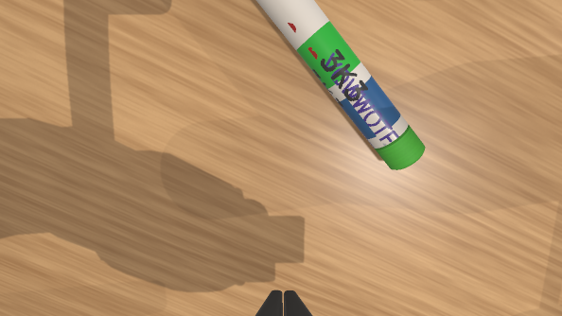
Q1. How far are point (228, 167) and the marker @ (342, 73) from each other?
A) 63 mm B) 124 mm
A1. A

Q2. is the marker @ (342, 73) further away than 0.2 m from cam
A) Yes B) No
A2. B

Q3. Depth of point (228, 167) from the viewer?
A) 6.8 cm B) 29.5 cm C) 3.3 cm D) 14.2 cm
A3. D

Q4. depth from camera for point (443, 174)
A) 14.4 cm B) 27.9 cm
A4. A

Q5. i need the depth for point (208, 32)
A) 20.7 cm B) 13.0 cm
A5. B

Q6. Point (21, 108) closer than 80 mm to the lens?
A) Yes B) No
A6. B

